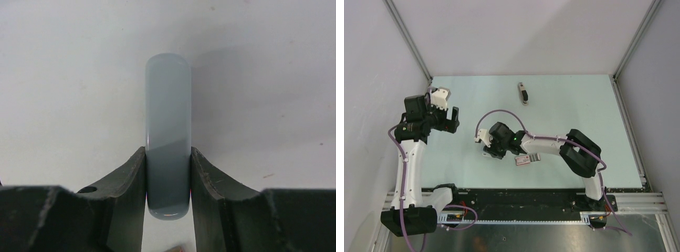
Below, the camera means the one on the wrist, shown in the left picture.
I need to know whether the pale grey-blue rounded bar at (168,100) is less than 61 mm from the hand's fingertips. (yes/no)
yes

